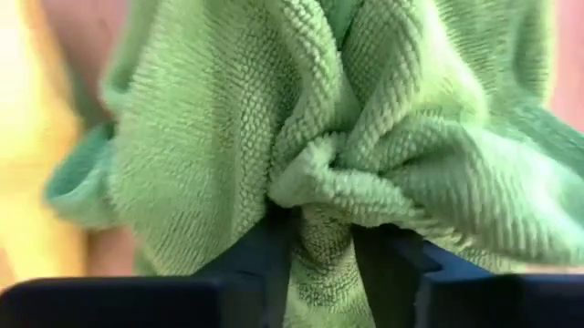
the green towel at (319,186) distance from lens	68 mm
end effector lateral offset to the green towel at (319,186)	left: 5 mm
